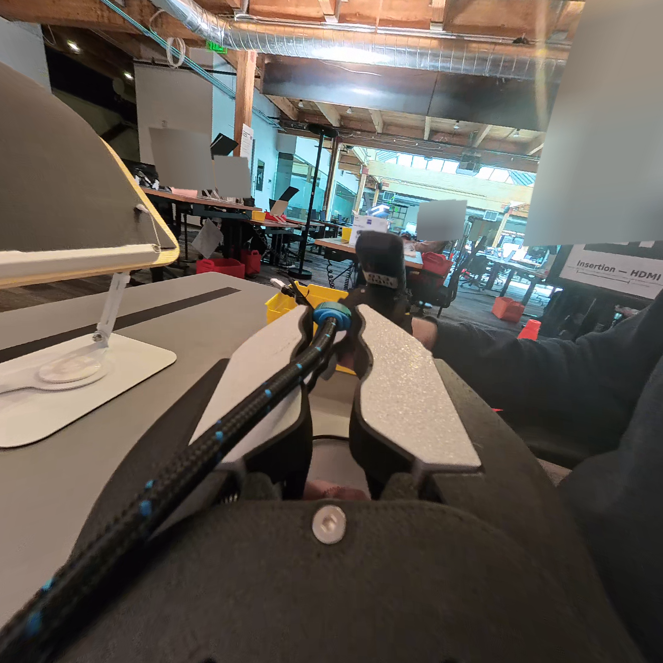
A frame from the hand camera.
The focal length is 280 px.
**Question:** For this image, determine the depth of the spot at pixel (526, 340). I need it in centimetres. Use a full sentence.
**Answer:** The range from the camera to the spot at pixel (526, 340) is 37.5 cm.

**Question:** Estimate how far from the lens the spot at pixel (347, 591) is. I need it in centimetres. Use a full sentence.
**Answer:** From the lens, the spot at pixel (347, 591) is about 4.2 cm away.

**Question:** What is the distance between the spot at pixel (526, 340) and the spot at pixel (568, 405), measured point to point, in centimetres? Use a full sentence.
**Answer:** The Euclidean distance from the spot at pixel (526, 340) to the spot at pixel (568, 405) measures 9.0 cm.

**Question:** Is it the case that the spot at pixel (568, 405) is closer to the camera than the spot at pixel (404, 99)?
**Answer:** Yes.

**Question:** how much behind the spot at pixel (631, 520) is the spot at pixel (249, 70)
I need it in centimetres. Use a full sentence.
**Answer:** Seen from the camera, the spot at pixel (249, 70) lies further off than the spot at pixel (631, 520) by about 364.5 cm.

